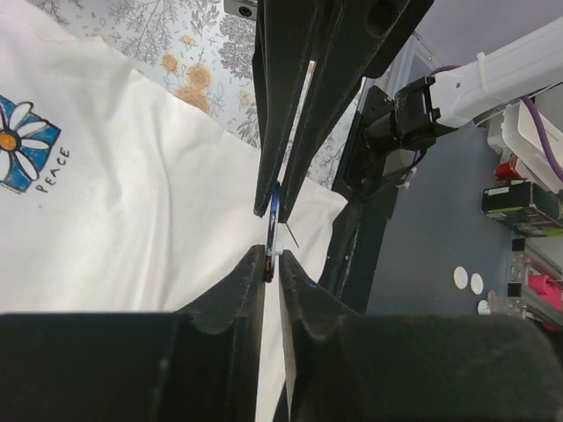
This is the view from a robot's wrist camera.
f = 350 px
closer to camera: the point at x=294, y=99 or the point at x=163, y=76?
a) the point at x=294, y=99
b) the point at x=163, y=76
a
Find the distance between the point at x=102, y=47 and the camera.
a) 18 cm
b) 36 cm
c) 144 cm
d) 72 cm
b
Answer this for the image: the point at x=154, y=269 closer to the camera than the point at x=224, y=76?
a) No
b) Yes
b
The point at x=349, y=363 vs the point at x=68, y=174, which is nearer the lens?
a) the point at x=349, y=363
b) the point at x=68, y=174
a
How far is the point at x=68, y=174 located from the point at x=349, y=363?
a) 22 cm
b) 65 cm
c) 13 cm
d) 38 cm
d
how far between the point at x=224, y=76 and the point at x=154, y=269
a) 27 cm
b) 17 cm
a
